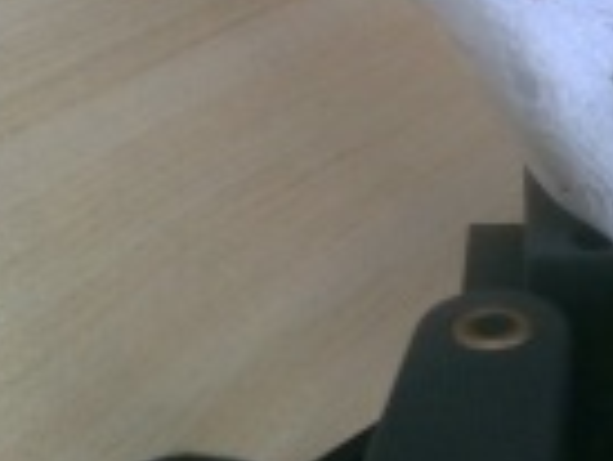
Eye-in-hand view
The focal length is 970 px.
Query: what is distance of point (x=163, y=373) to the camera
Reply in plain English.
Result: 13.7 cm.
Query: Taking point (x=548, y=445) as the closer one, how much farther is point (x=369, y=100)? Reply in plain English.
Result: 9.8 cm more distance.
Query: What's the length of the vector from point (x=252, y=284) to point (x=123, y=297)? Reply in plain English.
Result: It's about 1.8 cm.
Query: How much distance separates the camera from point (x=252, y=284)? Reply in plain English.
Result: About 14.4 cm.
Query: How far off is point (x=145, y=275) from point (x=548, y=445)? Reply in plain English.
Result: Straight line: 8.5 cm.
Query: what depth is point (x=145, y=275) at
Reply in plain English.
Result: 13.8 cm, roughly.
